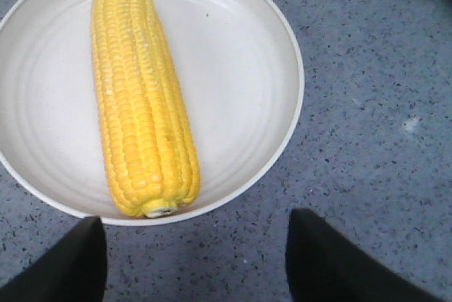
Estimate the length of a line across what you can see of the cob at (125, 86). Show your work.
Actual size ~ 4.6 cm
Edge pixels: (96, 91), (177, 78)
Size in pixels = sqrt((177 - 96)**2 + (91 - 78)**2) = 82 px
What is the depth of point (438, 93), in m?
0.279
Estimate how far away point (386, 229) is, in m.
0.242
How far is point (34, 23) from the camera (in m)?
0.278
